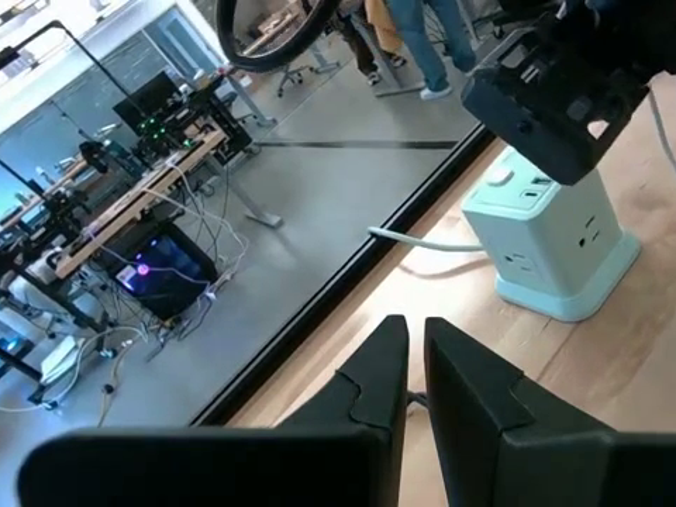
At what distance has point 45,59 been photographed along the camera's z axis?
136.22 inches

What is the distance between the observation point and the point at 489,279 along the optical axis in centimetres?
35.9

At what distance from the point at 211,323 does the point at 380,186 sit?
1.303 metres

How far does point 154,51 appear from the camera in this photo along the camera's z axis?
13.725 feet

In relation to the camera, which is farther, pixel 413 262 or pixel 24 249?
pixel 24 249

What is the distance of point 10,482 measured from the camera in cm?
284.4

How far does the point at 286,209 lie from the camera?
3397mm

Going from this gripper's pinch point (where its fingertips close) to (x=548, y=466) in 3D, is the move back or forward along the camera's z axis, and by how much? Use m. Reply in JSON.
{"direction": "back", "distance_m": 0.062}

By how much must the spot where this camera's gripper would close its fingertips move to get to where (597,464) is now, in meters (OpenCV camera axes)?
(0.004, -0.002, -0.071)

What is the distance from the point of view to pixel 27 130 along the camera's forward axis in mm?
3518

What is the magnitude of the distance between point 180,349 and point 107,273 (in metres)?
0.686

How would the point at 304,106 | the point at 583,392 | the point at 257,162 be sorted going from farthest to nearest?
1. the point at 304,106
2. the point at 257,162
3. the point at 583,392

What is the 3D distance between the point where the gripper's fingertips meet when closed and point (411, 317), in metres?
0.280

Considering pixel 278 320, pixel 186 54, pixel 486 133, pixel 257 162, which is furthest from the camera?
pixel 257 162

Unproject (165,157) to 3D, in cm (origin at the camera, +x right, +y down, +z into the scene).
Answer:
(-120.3, -67.7, 330.3)

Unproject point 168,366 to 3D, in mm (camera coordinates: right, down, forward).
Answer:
(-978, 659, 2719)

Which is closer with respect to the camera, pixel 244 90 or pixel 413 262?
pixel 413 262

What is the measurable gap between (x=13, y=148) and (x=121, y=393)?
80.62 inches

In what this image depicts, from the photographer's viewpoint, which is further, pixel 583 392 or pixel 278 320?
pixel 278 320

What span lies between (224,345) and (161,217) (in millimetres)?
1018

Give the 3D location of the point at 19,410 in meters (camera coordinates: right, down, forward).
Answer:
(-2.423, 1.199, 3.637)

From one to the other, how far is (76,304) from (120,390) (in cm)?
124.4

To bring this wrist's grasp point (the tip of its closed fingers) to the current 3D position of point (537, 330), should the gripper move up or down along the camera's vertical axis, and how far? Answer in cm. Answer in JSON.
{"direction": "down", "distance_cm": 3.2}

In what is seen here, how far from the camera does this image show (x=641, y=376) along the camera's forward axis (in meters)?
0.234

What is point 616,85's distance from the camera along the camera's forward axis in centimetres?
15.1

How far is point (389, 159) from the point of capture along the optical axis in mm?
2974

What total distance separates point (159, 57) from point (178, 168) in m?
1.946
